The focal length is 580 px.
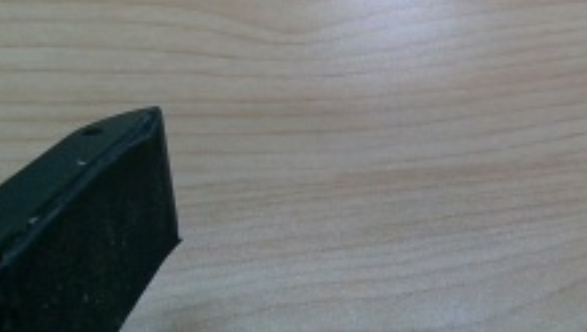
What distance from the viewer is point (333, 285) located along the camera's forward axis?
12.2 cm

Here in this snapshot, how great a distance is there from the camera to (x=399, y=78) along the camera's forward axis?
153mm

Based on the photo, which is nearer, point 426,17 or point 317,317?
point 317,317

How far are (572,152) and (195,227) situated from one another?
94 mm

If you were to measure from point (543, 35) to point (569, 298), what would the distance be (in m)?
0.084

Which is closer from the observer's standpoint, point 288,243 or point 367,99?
point 288,243

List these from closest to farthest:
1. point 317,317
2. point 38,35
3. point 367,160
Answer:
point 317,317 → point 367,160 → point 38,35

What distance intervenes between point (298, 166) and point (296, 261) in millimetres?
24

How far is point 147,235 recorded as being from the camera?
87 mm

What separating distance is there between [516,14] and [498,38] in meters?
0.014

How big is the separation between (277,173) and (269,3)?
5.9 cm

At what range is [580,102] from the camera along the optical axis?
149 millimetres

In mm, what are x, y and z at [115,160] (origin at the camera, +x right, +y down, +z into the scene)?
(-22, -1, 79)

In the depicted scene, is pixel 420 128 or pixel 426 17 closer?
pixel 420 128

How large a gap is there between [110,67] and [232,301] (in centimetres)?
7.0

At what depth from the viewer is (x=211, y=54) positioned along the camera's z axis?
15.7 centimetres

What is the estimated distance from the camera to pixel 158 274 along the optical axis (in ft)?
0.405

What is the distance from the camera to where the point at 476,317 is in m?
0.117

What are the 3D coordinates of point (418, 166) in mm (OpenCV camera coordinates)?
(31, 0, 138)

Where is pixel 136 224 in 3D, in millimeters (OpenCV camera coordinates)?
(-21, 8, 84)

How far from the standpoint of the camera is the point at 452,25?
0.544 ft

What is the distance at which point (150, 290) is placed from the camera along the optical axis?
12.2cm

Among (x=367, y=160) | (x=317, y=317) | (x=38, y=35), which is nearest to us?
(x=317, y=317)
